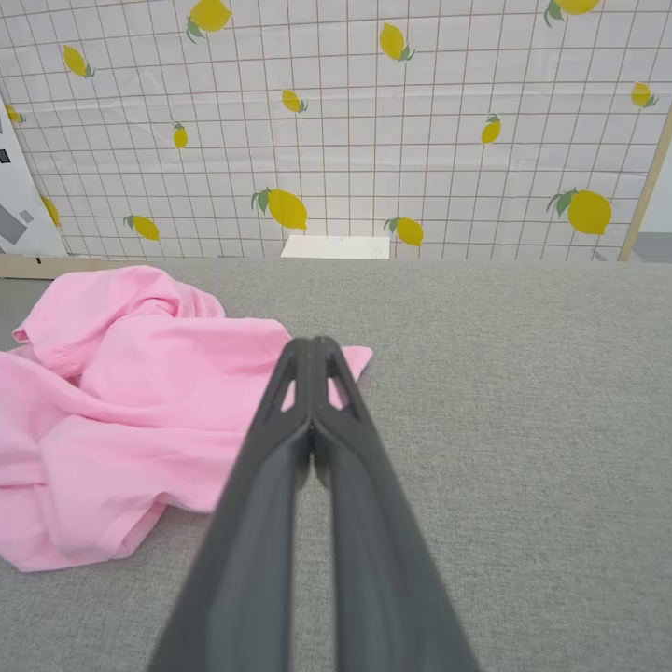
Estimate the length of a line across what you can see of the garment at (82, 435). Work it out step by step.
Actual size: about 19.0 cm
Opposite edges: (22, 570), (157, 270)
Size in pixels = sqrt((157 - 22)^2 + (570 - 270)^2) = 329 px
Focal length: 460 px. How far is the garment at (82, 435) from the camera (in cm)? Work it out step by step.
Depth = focal length * actual size / size in pixels = 460 * 19.0 / 329 = 26.6 cm
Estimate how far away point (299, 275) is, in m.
0.439
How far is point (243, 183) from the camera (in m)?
0.931
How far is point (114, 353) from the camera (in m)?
0.276
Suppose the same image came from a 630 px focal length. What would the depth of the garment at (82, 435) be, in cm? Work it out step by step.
Depth = focal length * actual size / size in pixels = 630 * 19.0 / 329 = 36.4 cm
